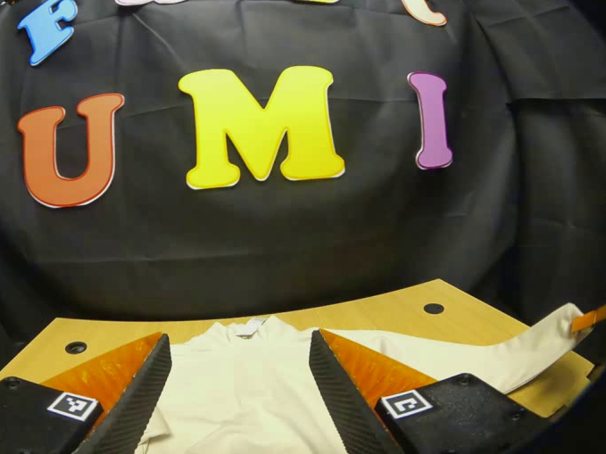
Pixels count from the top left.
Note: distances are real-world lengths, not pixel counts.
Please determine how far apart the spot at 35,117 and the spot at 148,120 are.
13.6in.

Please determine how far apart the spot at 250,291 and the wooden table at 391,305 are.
14.1in.

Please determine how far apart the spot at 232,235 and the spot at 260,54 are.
19.5in.

